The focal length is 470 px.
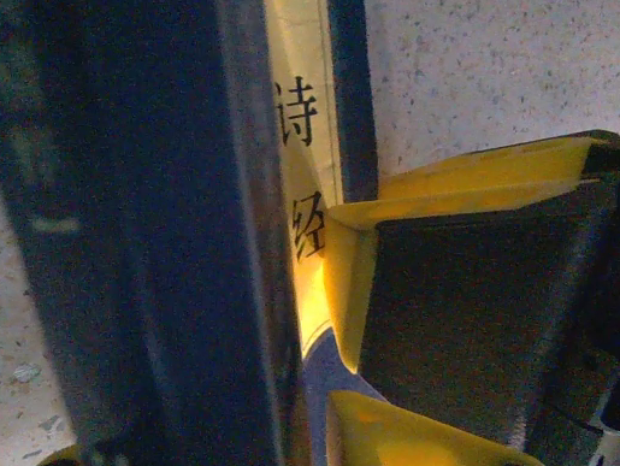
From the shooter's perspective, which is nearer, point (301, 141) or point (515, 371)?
point (515, 371)

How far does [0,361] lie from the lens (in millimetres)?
93

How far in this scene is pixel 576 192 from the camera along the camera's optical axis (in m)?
0.081

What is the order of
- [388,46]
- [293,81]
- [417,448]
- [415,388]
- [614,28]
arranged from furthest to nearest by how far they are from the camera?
[614,28] > [388,46] > [293,81] > [415,388] > [417,448]

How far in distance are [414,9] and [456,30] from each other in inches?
0.84

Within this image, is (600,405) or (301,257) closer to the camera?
(600,405)

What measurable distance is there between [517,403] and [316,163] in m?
0.072

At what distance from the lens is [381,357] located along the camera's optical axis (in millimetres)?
95

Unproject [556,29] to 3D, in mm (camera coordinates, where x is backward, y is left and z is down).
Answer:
(-194, -99, -82)

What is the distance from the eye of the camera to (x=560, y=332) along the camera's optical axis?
7.7 centimetres

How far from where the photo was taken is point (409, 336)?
8.9cm

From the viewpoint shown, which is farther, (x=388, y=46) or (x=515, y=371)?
(x=388, y=46)

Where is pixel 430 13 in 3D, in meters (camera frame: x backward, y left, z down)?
(-0.151, -0.038, -0.069)

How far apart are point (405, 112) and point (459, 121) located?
1.08 inches

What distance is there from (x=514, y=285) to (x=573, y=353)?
1.7 centimetres

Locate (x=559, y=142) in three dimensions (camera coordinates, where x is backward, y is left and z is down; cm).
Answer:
(-12.9, -6.7, -2.4)

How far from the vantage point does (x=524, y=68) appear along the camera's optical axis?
0.185 meters

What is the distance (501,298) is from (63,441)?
0.324ft

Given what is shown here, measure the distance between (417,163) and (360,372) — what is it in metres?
0.081

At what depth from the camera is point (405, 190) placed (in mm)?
139

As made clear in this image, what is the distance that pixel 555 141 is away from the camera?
5.19 inches

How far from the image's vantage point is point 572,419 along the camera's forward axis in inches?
3.24

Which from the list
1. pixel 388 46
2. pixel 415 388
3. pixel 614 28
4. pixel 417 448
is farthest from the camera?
pixel 614 28
